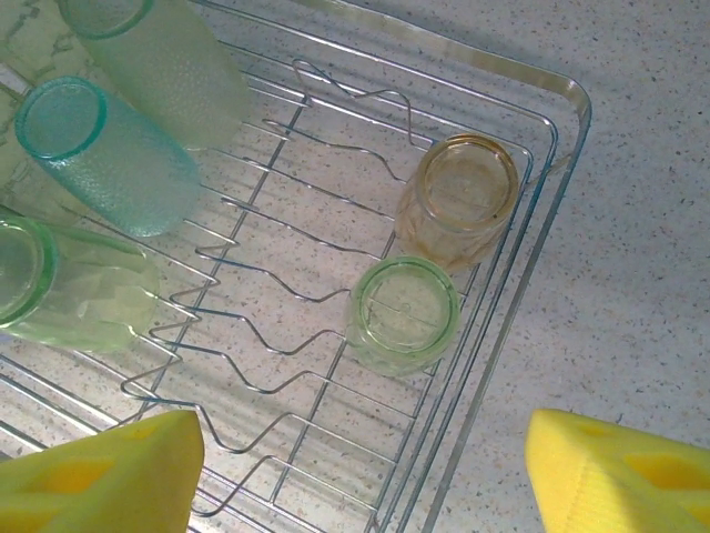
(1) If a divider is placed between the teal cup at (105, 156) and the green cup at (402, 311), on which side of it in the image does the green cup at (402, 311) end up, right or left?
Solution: right
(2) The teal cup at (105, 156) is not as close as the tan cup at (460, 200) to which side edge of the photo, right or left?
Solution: right
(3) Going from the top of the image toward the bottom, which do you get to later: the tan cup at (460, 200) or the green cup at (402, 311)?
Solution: the green cup
